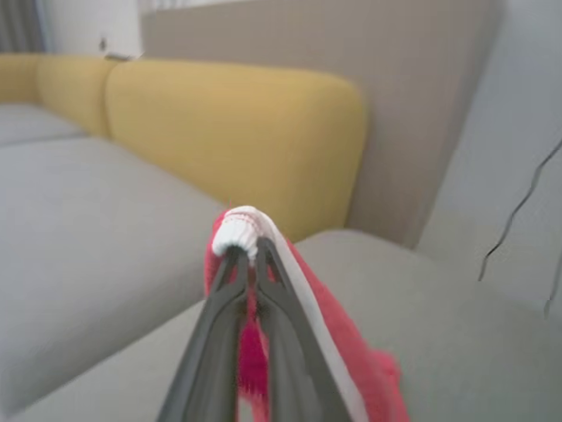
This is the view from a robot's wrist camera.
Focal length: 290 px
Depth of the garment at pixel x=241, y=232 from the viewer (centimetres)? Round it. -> 10
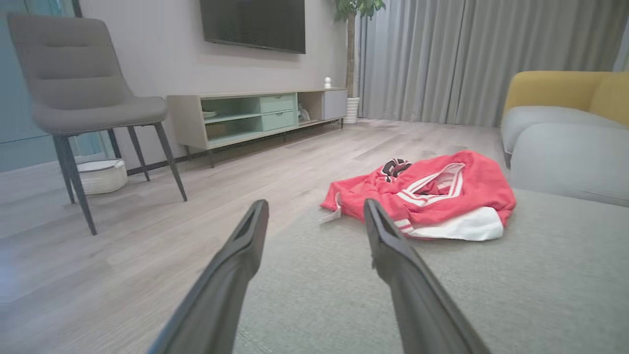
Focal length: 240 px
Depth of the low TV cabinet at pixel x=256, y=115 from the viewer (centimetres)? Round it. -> 198
